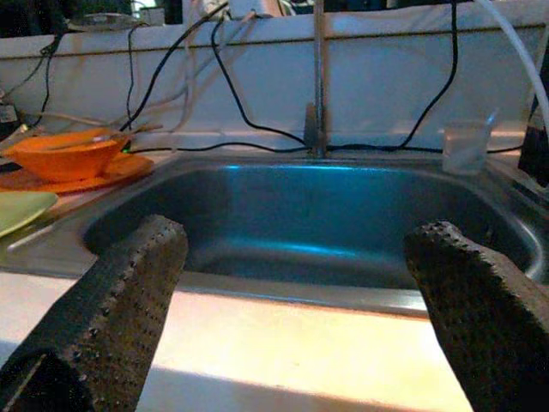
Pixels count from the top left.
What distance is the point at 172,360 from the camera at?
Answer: 7.4 inches.
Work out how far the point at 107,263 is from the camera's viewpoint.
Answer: 2.8 inches.
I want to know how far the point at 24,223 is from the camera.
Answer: 13.4 inches.
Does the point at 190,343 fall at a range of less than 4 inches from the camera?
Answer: No.
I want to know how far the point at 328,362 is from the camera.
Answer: 7.1 inches.
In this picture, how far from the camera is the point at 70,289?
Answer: 2.5 inches.
